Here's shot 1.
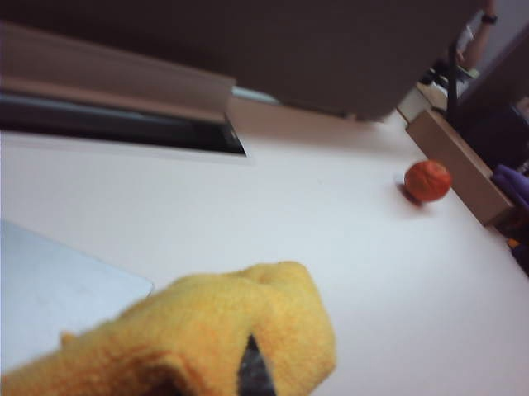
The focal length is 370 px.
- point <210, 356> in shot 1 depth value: 3.3 inches
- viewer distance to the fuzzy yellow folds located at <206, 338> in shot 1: 3.4 inches
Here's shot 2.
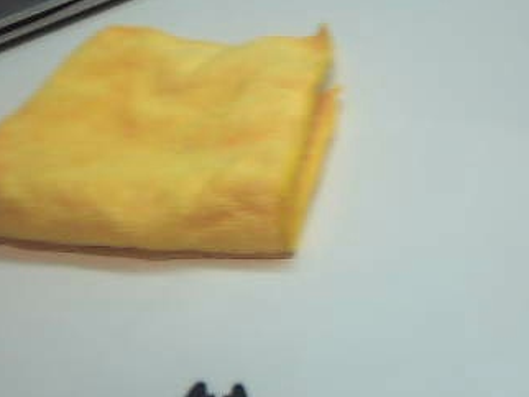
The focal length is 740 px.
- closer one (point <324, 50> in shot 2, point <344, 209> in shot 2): Point <344, 209> in shot 2
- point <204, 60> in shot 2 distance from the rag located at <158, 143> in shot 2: 2.8 inches
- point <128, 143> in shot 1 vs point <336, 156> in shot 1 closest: Point <128, 143> in shot 1
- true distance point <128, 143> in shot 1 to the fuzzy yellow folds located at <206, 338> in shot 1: 16.0 inches
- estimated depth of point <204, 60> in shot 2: 15.6 inches
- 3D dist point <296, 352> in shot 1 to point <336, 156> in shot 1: 23.5 inches
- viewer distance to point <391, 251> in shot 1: 22.1 inches
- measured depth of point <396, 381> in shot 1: 15.8 inches
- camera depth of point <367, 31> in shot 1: 24.6 inches
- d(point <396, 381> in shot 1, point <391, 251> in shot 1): 8.0 inches
